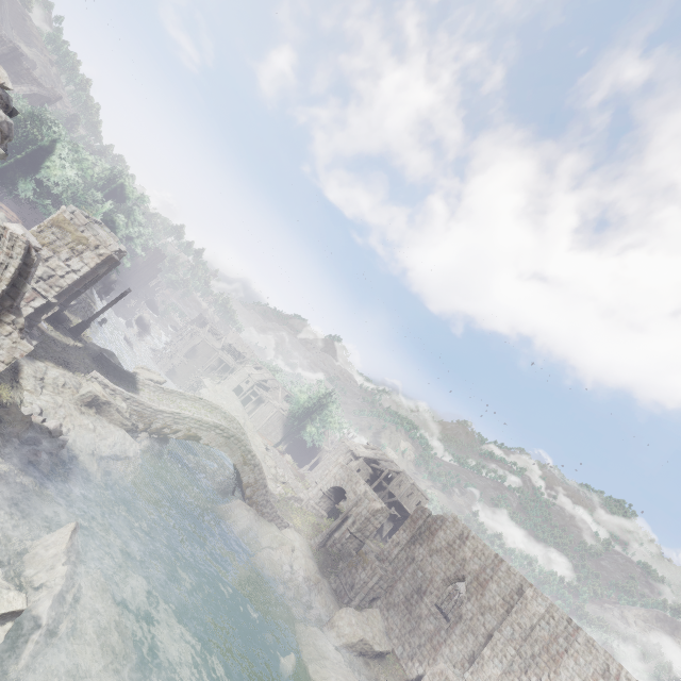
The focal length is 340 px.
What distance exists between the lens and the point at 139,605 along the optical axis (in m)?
13.4

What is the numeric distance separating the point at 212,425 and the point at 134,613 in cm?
1184

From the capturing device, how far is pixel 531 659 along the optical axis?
64.0 feet

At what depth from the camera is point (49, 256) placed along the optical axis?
16062 mm

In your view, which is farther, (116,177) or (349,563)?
(116,177)

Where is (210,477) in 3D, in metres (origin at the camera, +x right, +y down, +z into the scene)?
(-11.05, 11.60, 28.88)

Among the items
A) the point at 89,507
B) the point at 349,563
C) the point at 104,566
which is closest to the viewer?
the point at 104,566

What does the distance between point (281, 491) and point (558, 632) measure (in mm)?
24878

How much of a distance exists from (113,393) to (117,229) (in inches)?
808

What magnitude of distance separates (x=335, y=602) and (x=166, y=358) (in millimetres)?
51890

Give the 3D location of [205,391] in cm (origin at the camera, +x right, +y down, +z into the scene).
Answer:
(-2219, 833, 5612)

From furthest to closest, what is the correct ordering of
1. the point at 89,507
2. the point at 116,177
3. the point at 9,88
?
the point at 116,177
the point at 89,507
the point at 9,88

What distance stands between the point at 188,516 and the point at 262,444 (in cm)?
2379

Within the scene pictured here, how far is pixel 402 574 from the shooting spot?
26797 millimetres

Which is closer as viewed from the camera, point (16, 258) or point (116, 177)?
point (16, 258)

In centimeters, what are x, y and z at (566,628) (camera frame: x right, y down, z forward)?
(1304, 1660, 1964)

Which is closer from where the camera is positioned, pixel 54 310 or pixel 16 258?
pixel 16 258

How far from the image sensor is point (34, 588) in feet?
32.4

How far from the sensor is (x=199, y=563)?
1862cm

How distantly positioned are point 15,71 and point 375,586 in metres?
67.8

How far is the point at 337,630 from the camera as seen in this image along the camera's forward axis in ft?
68.4

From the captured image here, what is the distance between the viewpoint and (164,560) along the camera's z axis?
16.6 metres

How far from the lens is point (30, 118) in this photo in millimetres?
22656
